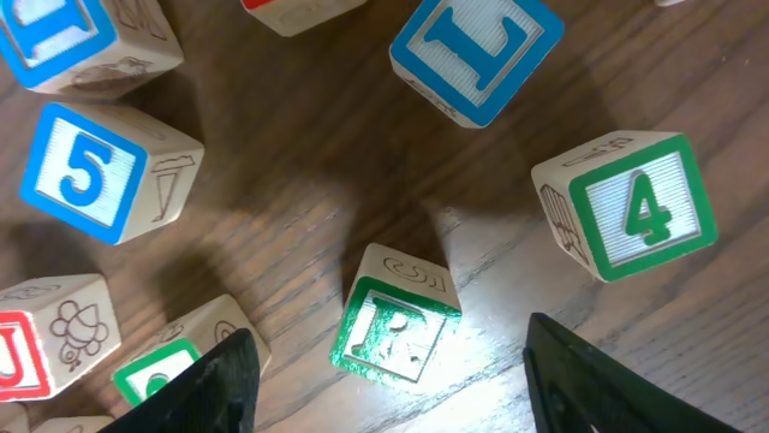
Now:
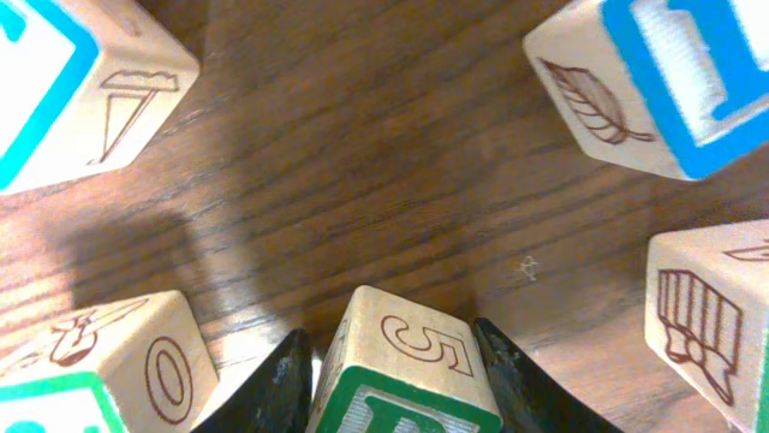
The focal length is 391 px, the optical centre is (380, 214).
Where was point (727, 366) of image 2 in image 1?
[577, 238]
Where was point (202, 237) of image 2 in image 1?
[233, 254]
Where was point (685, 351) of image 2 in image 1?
[567, 240]
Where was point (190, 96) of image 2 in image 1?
[203, 165]
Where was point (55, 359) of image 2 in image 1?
[163, 340]
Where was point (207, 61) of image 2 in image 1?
[207, 142]
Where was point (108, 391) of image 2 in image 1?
[195, 347]
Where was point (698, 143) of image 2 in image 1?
[478, 106]
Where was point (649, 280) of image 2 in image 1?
[541, 200]
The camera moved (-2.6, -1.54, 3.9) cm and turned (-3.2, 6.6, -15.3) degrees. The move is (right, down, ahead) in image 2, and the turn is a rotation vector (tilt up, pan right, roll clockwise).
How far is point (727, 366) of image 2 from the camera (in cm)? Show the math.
Match in image 1: (577, 238)
Lens distortion: small
Corrected for the turn = (577, 238) rotated by (3.2, -6.6, 15.3) degrees = (513, 258)
Shift in x = 513 - 727 = -214 px
Pixels from centre = 513 - 380 = 133 px
Depth = (focal length × move right - pixels from centre × move ahead) / shift = (391 × (-2.6) - 133 × 3.9) / (-214) = (-1016.6 - 518.7) / (-214) = -1535.3 / (-214) = 7.2 cm
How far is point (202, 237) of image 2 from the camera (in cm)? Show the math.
Match in image 1: (233, 254)
Lens distortion: small
Corrected for the turn = (233, 254) rotated by (3.2, -6.6, 15.3) degrees = (177, 185)
Shift in y = 185 - 237 = -52 px
Pixels from centre = 185 - 214 = -29 px
Depth = (focal length × move down - pixels from centre × move ahead) / shift = (391 × (-1.54) - (-29) × 3.9) / (-52) = (-602.14 - (-113.1)) / (-52) = -489.04 / (-52) = 9.4 cm
